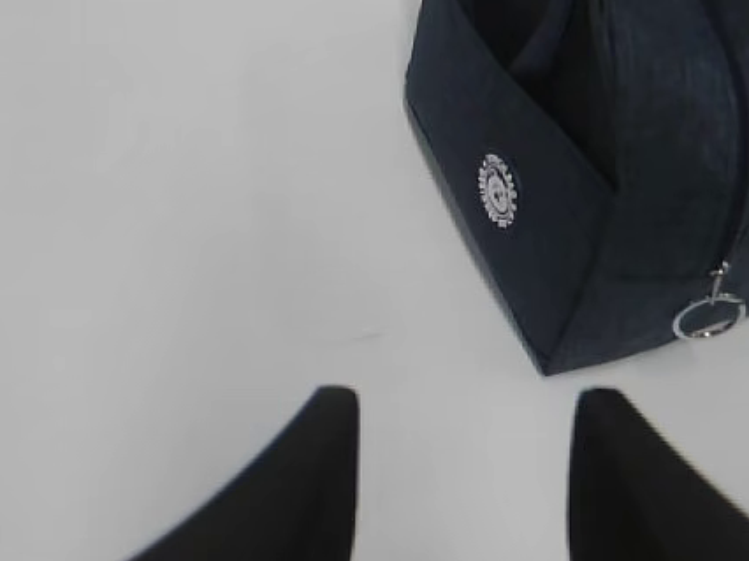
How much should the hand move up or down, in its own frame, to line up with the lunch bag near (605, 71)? 0.008 m up
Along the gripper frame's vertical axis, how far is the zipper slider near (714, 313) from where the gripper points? 0.109 m down
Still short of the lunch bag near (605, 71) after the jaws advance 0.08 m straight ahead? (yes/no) yes
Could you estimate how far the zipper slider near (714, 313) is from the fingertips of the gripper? about 0.279 m
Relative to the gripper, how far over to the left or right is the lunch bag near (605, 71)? 0.050 m right
